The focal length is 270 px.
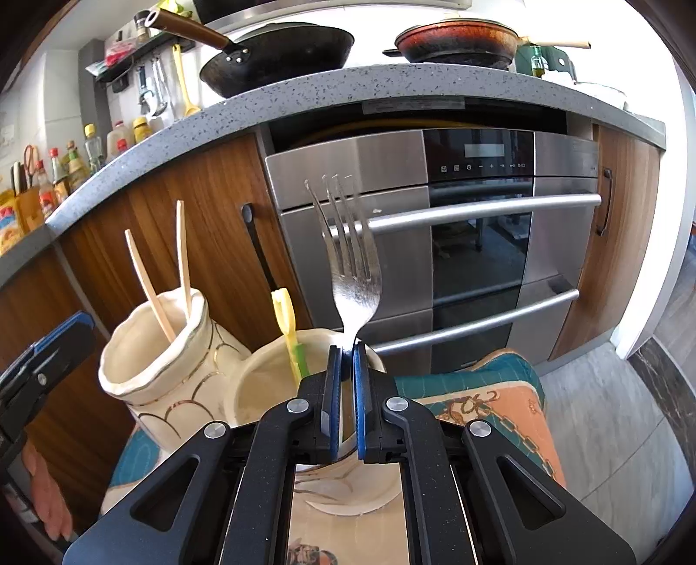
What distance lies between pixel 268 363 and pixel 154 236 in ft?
1.069

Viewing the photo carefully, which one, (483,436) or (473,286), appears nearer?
(483,436)

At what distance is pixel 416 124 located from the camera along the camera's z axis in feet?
1.122

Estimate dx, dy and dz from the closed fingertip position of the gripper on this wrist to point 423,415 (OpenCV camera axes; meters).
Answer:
(0.022, 0.002, -0.056)

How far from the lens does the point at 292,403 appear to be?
7.9cm

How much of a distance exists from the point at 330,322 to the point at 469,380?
256mm

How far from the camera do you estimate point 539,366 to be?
0.618 metres

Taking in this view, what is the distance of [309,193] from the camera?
320 mm

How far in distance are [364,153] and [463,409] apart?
0.974ft

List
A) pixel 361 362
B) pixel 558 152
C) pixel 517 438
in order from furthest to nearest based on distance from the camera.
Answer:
1. pixel 558 152
2. pixel 517 438
3. pixel 361 362

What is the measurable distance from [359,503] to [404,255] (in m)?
0.318

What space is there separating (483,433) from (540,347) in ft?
2.282

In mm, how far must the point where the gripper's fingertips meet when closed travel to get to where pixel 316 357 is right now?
23

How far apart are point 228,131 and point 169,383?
0.874 feet

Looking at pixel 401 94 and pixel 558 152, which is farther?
pixel 558 152

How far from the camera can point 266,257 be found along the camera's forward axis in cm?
35.7

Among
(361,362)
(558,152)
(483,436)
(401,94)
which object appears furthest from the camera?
(558,152)

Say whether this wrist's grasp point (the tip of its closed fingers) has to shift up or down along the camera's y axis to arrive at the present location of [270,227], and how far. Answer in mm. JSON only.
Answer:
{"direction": "up", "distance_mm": 116}

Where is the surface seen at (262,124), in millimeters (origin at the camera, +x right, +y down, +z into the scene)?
(-108, -205, 282)

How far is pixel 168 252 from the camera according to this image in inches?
13.25

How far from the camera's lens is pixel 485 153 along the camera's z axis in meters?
0.305

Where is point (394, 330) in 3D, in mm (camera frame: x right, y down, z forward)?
(80, 75, 460)

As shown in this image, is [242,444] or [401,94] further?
[401,94]

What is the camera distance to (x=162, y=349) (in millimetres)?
146

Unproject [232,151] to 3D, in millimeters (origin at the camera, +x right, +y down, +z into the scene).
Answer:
(-142, -168, 277)

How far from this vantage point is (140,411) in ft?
0.311

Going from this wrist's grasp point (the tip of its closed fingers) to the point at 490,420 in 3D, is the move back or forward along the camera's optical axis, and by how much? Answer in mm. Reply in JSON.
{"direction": "forward", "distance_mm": 52}
